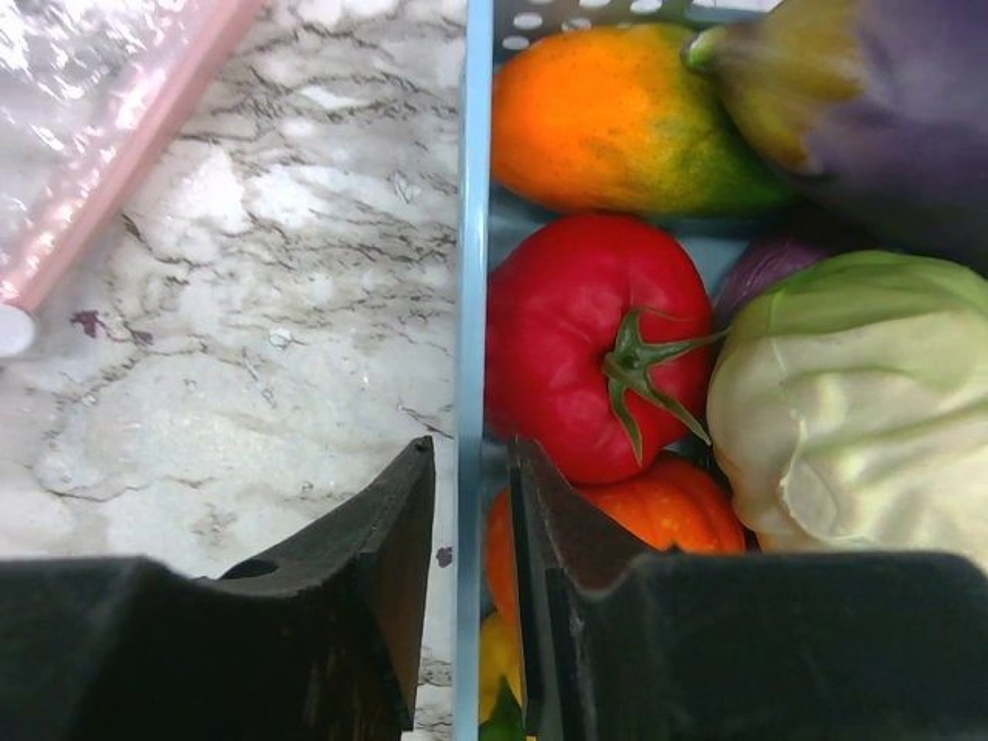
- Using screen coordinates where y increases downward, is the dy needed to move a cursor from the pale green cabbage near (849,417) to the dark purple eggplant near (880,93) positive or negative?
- Negative.
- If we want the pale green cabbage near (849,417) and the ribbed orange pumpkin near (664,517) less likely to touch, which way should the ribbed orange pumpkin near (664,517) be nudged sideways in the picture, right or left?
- Left.
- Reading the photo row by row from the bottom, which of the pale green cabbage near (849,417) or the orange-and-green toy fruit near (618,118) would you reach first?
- The pale green cabbage.
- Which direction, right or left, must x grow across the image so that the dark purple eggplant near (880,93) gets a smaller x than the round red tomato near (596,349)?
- Left.
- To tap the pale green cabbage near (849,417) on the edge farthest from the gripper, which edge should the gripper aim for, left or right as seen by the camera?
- Right.
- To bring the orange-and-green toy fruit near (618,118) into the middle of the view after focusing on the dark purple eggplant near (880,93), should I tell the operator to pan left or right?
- Left.
